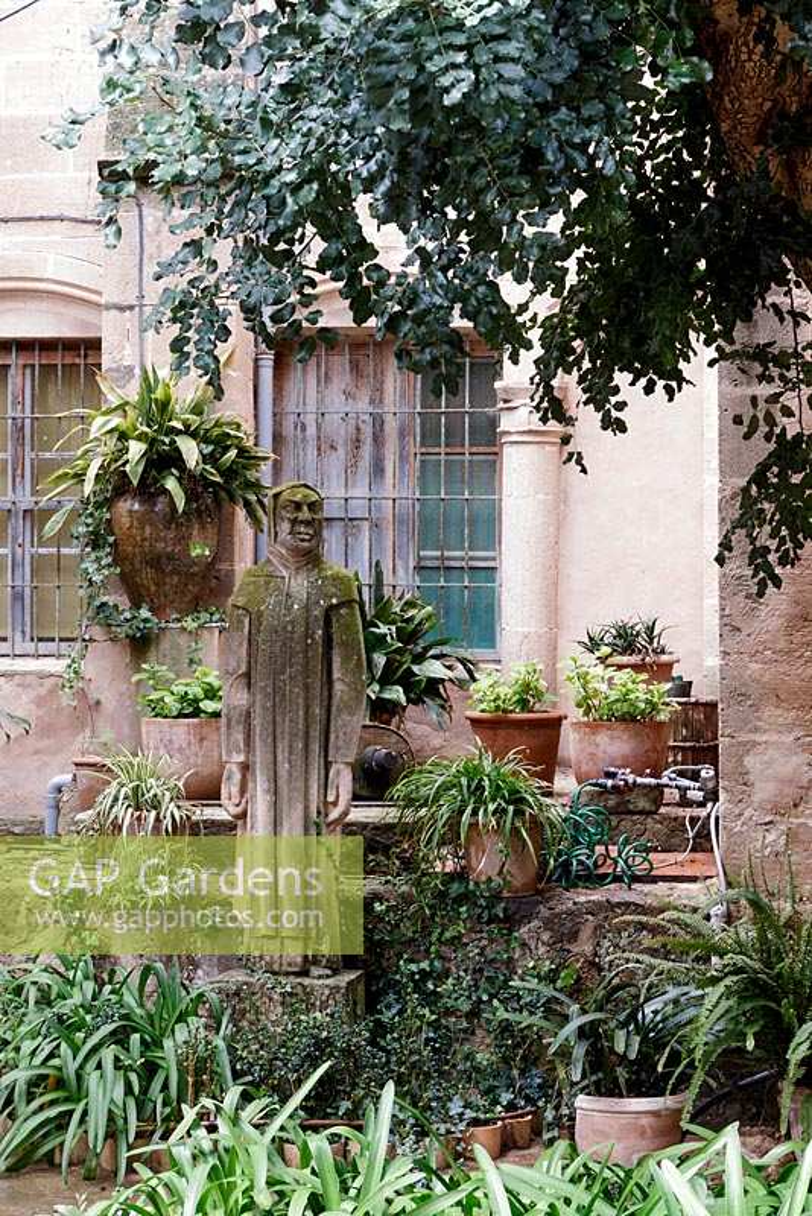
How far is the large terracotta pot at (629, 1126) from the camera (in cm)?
517.6
